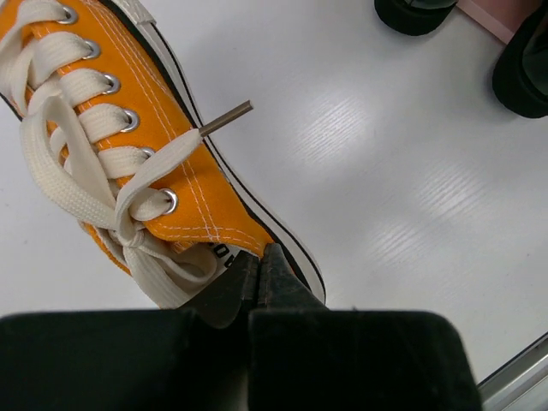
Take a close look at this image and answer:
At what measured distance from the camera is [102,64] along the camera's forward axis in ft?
0.440

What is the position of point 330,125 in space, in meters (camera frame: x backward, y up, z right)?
(-0.346, 0.088, 0.056)

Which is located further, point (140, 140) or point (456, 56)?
point (456, 56)

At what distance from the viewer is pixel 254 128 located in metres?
0.346

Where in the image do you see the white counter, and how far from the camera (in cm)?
(385,189), 34.7 cm

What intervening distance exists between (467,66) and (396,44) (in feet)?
0.254

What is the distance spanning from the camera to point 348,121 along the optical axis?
34.5 cm

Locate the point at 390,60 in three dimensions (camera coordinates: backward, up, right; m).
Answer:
(-0.344, 0.155, 0.117)

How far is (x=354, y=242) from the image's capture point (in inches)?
13.71

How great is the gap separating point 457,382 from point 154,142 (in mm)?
127

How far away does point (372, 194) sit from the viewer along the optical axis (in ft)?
1.138

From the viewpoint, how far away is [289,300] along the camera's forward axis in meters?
0.080

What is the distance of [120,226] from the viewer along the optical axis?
124 mm

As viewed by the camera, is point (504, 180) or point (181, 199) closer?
point (181, 199)

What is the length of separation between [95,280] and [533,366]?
46.9 cm

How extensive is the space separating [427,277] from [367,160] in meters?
0.138

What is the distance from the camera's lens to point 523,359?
13.76 inches
